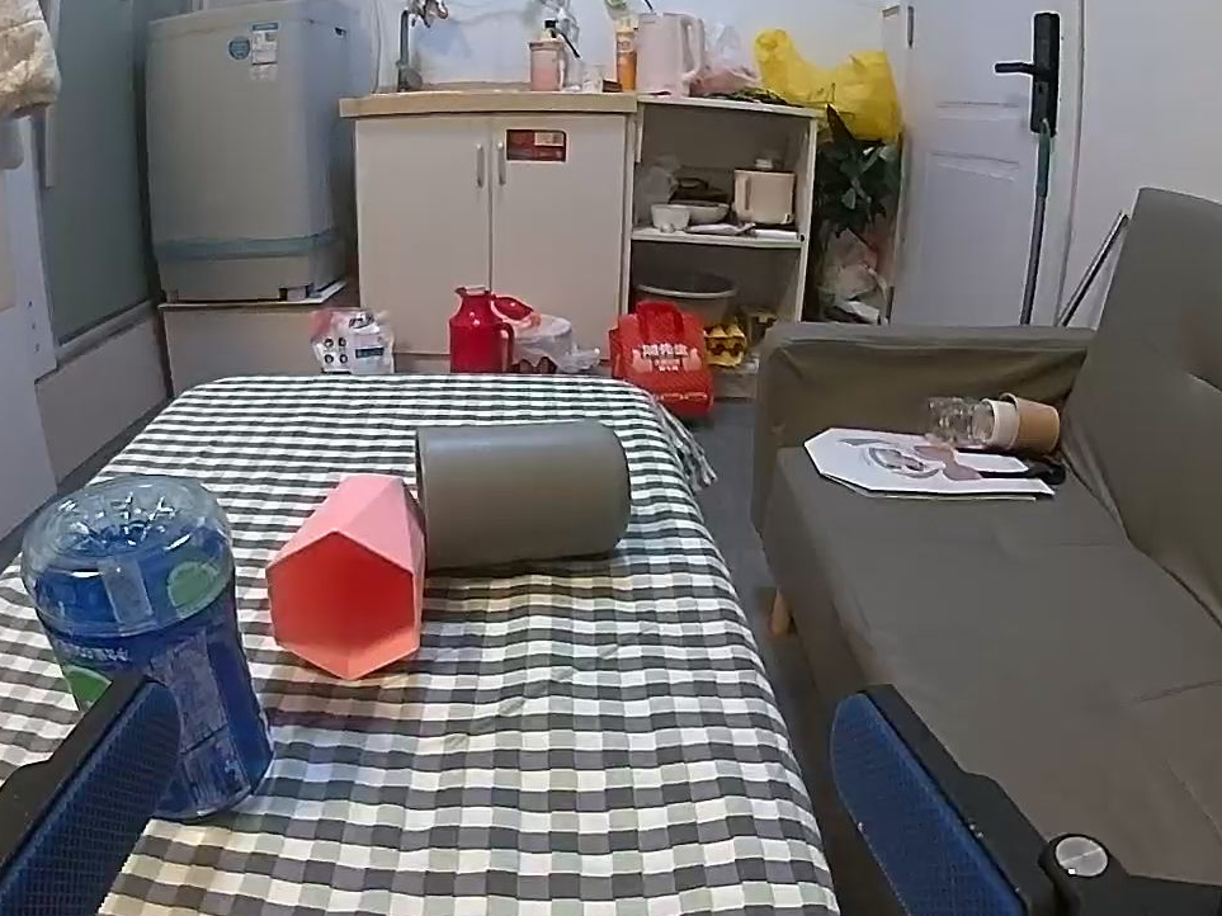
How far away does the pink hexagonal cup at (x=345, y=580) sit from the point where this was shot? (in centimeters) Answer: 31.0 cm.
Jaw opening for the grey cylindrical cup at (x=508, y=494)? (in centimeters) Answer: 6.8 cm.
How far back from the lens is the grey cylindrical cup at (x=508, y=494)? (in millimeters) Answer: 374 mm.
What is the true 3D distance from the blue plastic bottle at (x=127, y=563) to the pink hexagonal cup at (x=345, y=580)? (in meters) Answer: 0.113 m.
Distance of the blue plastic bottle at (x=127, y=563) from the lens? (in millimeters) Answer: 209 mm.
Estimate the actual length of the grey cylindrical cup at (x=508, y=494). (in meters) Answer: 0.103 m.
